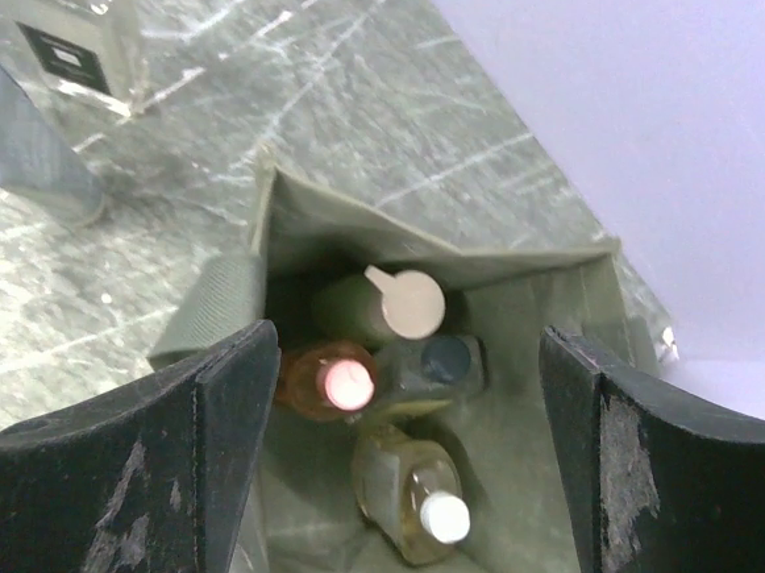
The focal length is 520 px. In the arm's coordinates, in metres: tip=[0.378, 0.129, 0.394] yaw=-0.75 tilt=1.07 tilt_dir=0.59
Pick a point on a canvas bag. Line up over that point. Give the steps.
Canvas bag: at (306, 539)
Spot straight below the gripper: (272, 338)
Error right in the image ≈ 0.037 m
Error up in the image ≈ -0.188 m
Image right, in the arm's axes = (cos(yaw), sin(yaw)) = (cos(-0.75), sin(-0.75)) = (0.732, -0.682)
Image up, in the arm's axes = (-sin(yaw), cos(yaw)) = (0.682, 0.732)
Move = error right × image right + error up × image up = 0.037 × (0.732, -0.682) + (-0.188) × (0.682, 0.732) = (-0.101, -0.163) m
Goal = tip + move = (0.378, 0.129) + (-0.101, -0.163) = (0.277, -0.034) m
Length of the move = √((-0.101)² + (-0.163)²) = 0.192 m
Lined up to begin with (within 0.02 m)? 0.192 ≥ 0.02, so no
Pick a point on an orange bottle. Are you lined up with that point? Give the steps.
Orange bottle: at (327, 378)
Spot straight below the gripper: (272, 338)
Error right in the image ≈ 0.013 m
Error up in the image ≈ -0.027 m
Image right, in the arm's axes = (cos(yaw), sin(yaw)) = (cos(-0.75), sin(-0.75)) = (0.732, -0.682)
Image up, in the arm's axes = (-sin(yaw), cos(yaw)) = (0.682, 0.732)
Move = error right × image right + error up × image up = 0.013 × (0.732, -0.682) + (-0.027) × (0.682, 0.732) = (-0.009, -0.029) m
Goal = tip + move = (0.378, 0.129) + (-0.009, -0.029) = (0.369, 0.100) m
Length of the move = √((-0.009)² + (-0.029)²) = 0.030 m
Lined up (within 0.02 m)? 0.030 ≥ 0.02, so no
